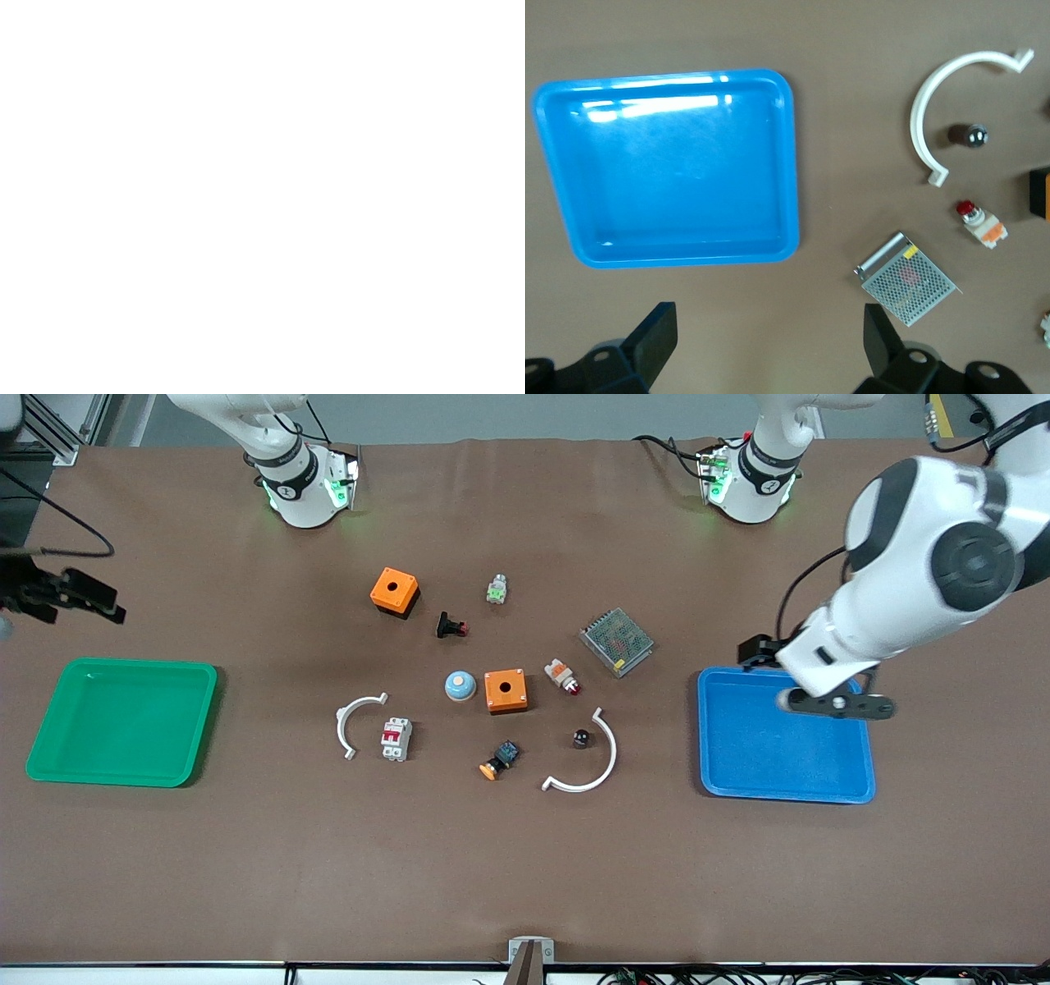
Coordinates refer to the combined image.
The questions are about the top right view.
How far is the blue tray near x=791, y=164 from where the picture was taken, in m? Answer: 0.427 meters
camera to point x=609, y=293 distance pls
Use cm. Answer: 51.9 centimeters
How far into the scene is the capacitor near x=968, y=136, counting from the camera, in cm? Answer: 40.1 centimeters
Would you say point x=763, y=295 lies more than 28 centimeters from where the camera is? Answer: yes
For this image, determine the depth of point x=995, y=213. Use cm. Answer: 48.4 centimeters
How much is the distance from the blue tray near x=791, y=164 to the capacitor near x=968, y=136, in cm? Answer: 22.8 centimeters
